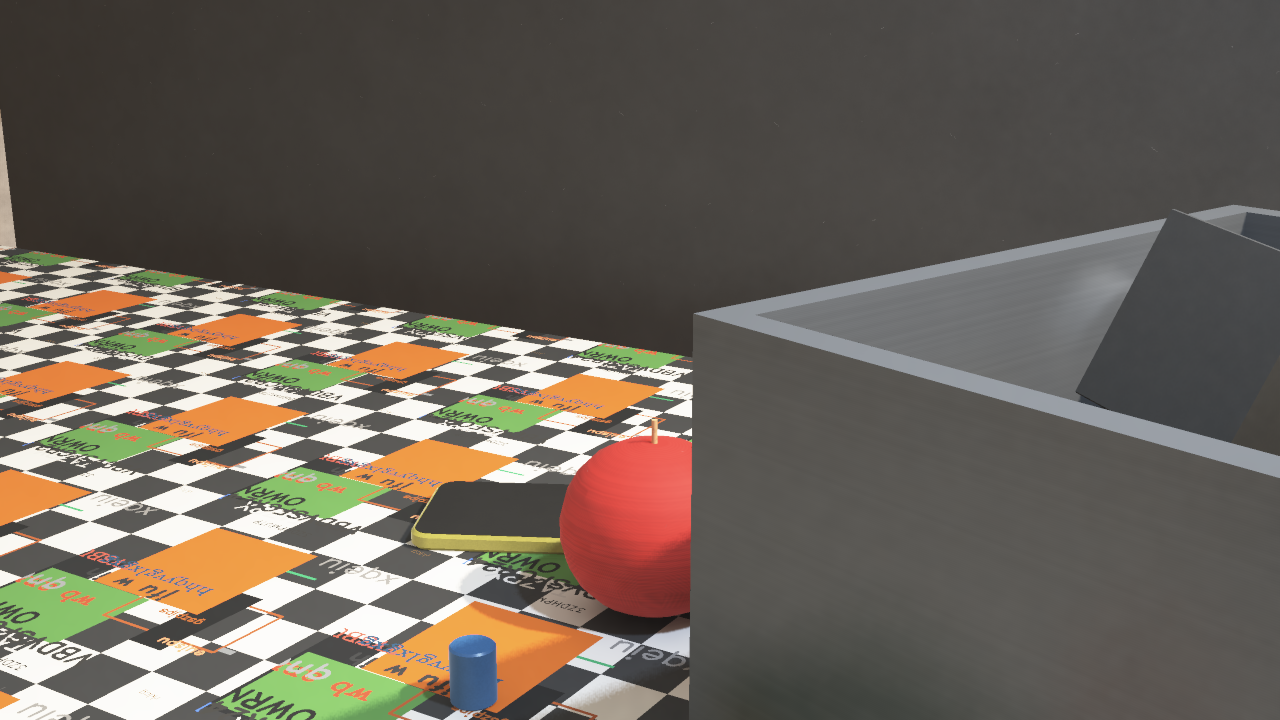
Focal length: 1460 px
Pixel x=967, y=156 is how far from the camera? Around 96.1 centimetres.
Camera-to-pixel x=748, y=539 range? 42.5 centimetres.
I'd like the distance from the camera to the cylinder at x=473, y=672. Around 53.7 centimetres.
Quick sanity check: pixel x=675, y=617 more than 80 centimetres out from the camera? No.
